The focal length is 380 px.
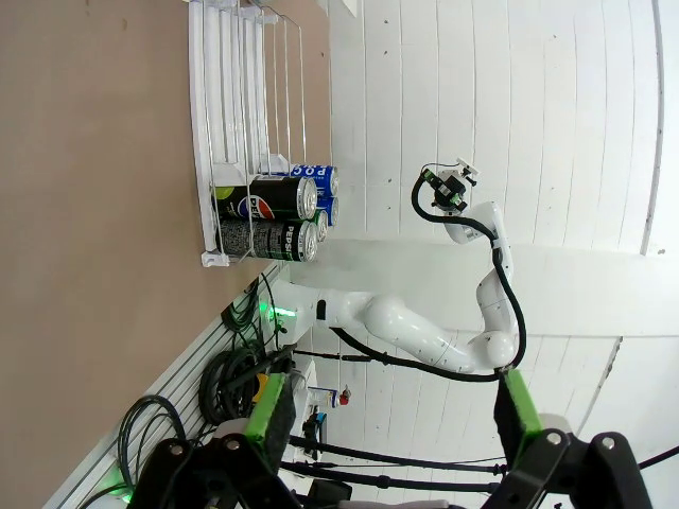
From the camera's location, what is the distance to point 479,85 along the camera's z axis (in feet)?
5.485

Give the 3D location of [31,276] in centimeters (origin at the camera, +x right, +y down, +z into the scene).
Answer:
(-25.4, 1.5, 24.4)

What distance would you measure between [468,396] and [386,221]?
3.941ft

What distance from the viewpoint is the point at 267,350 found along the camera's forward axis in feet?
3.720

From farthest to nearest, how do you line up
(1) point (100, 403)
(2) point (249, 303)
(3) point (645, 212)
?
(3) point (645, 212), (2) point (249, 303), (1) point (100, 403)

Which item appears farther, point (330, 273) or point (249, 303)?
point (330, 273)

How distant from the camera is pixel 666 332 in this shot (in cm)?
174.4

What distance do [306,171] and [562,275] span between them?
1785 mm

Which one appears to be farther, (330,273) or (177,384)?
(330,273)

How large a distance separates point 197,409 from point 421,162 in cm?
156.3

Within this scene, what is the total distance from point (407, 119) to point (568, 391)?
1.928 metres

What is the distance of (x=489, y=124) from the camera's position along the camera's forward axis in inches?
67.81

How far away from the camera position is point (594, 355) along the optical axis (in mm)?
1935

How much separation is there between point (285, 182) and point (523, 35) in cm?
174.9

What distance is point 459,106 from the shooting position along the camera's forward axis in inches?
68.27

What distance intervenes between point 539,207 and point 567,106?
548mm

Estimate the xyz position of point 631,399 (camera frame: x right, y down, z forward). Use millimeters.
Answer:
(2006, 966, 1955)

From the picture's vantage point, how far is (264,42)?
23.94 inches

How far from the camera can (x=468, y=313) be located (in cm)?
199.7

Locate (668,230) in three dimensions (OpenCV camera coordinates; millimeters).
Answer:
(1862, -157, 1587)

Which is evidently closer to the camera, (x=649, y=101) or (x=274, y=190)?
(x=274, y=190)

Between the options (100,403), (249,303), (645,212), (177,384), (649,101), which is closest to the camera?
(100,403)

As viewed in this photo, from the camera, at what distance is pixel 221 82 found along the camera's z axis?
0.488 m
